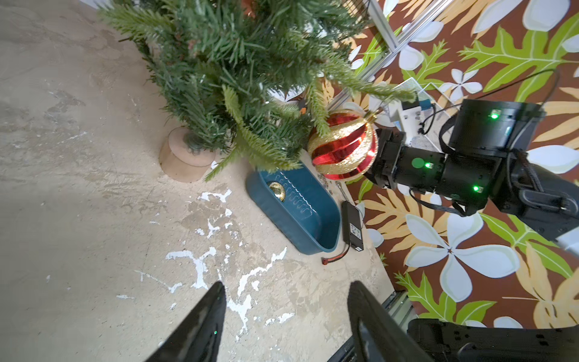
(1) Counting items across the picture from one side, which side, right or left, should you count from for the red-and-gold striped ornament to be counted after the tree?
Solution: Left
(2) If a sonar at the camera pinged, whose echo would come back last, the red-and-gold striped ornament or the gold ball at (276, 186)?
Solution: The gold ball
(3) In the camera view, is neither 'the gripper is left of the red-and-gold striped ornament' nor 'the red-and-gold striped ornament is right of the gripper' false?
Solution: Yes
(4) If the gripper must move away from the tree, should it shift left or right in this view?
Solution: Right
